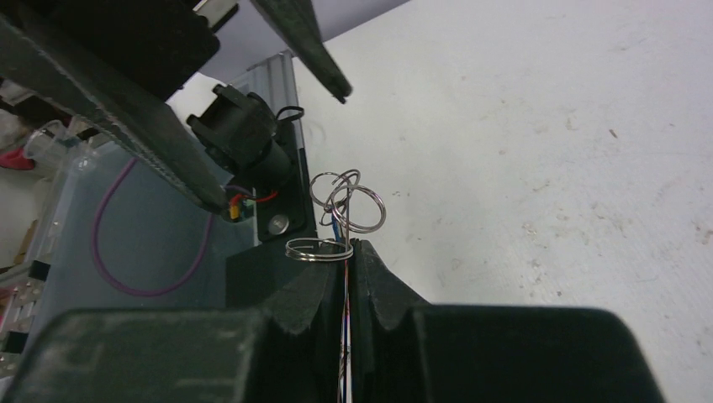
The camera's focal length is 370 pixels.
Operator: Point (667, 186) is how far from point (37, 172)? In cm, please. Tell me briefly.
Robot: 288.6 cm or so.
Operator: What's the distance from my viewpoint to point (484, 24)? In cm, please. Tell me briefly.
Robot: Around 52.7 cm.
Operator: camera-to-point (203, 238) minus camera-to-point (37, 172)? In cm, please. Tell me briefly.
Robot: About -165.9 cm.
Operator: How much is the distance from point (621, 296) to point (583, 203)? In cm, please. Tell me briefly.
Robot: 9.3 cm or so.
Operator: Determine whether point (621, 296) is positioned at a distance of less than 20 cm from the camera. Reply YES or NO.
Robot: NO.
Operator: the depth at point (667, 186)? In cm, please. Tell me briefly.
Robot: It's 33.5 cm away.
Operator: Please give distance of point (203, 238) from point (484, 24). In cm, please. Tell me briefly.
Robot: The distance is about 51.3 cm.
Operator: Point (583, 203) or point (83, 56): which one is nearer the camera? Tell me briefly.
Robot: Point (83, 56) is closest.
